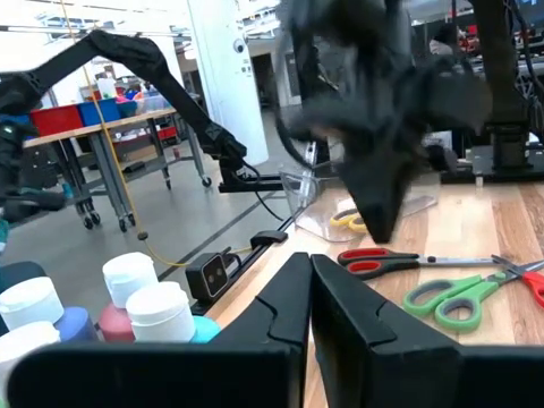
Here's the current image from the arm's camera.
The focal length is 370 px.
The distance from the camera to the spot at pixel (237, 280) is 52 cm.
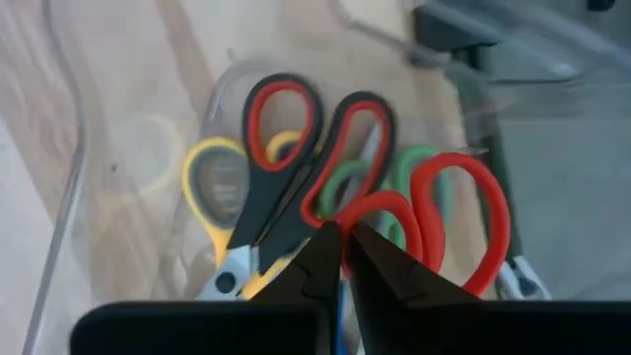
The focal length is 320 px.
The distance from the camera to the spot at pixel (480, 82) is 19 cm.
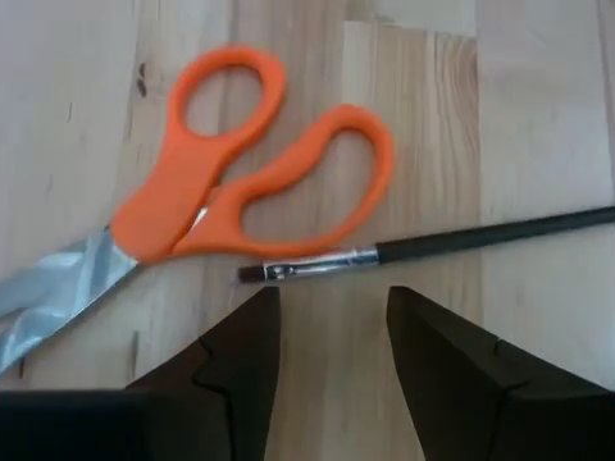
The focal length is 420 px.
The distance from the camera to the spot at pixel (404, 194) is 12 cm.
